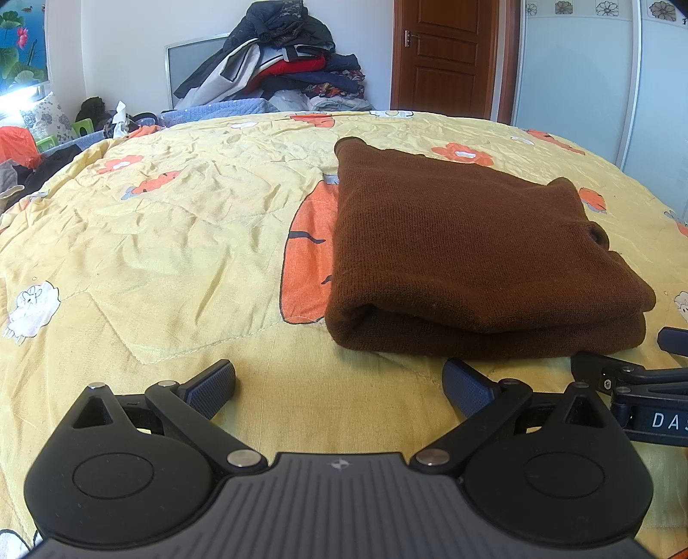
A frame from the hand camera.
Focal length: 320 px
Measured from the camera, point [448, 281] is 14.7 cm away.
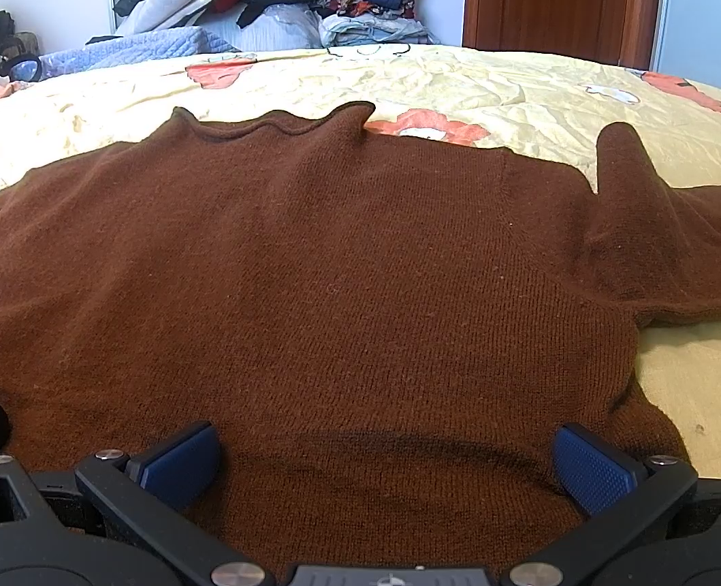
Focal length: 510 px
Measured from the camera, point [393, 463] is 13.5 cm away.
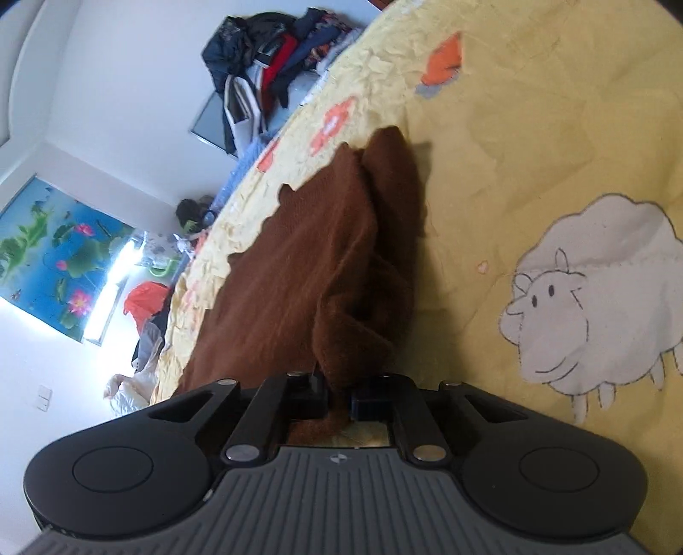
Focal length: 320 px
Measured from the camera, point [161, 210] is 281.0 cm away.
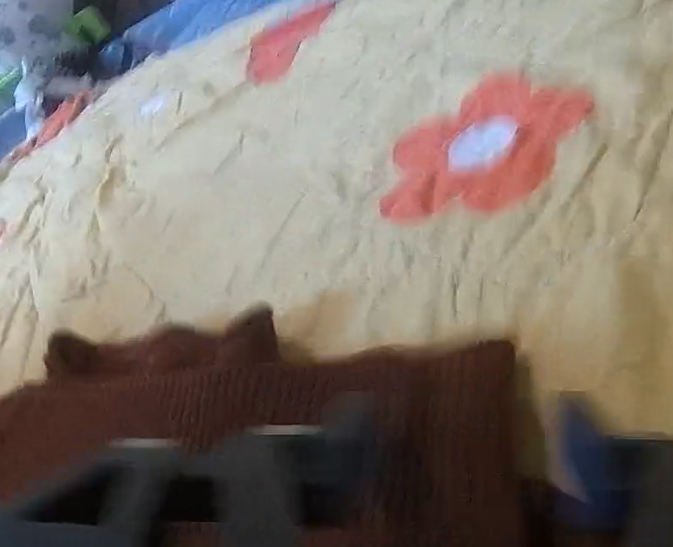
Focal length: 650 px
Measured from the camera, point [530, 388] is 17.4 cm away.
